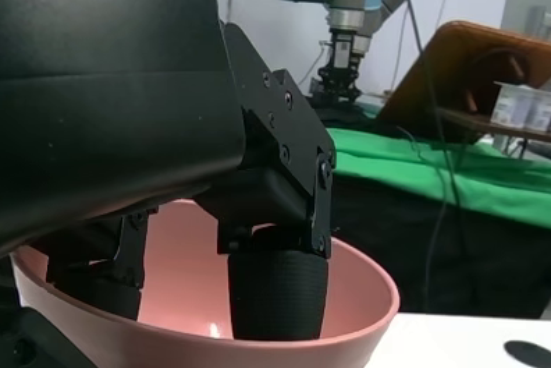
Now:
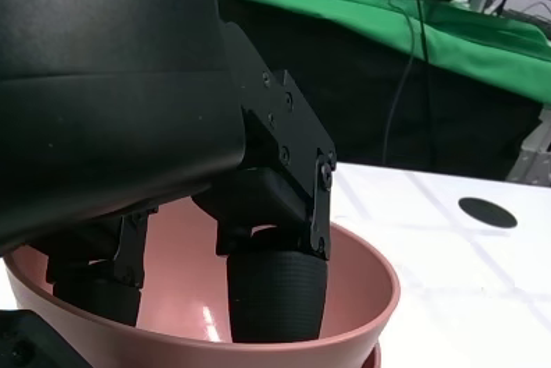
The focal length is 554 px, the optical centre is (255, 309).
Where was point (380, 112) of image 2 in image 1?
[419, 251]
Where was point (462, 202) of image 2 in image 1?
[507, 346]
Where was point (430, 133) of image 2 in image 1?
[469, 267]
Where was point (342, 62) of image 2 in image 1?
[381, 211]
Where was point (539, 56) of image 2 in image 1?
out of view
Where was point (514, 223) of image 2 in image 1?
out of view
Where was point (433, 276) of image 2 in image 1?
out of view
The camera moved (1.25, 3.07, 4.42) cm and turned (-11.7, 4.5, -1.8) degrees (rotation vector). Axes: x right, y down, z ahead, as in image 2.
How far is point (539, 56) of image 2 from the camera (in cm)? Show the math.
Same point in image 1: out of view, so can't triangulate
Depth by eye ≈ 86.6 cm
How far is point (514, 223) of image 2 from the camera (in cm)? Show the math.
Same point in image 1: out of view, so can't triangulate
Depth by eye ≈ 53.2 cm
